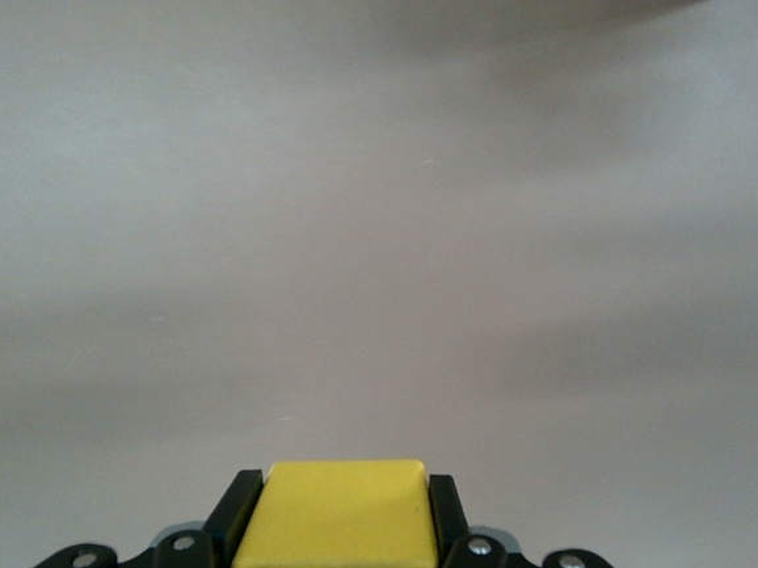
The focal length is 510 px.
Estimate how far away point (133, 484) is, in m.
0.525
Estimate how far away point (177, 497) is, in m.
0.527
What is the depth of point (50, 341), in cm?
48.1
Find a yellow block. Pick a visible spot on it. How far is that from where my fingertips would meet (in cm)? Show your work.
Where the fingertips would meet: pixel (348, 501), depth ~ 16.4 cm
Yellow block: pixel (336, 554), depth ~ 12.0 cm
Forward = object depth - fingertip depth = 12.0 - 16.4 = -4.4 cm
Right of the fingertips ~ 0.0 cm
Down from the fingertips ~ -0.4 cm
Straight-line distance = sqrt(forward**2 + right**2 + down**2) = sqrt((-4.4)**2 + 0.0**2 + (-0.4)**2) = 4.4 cm
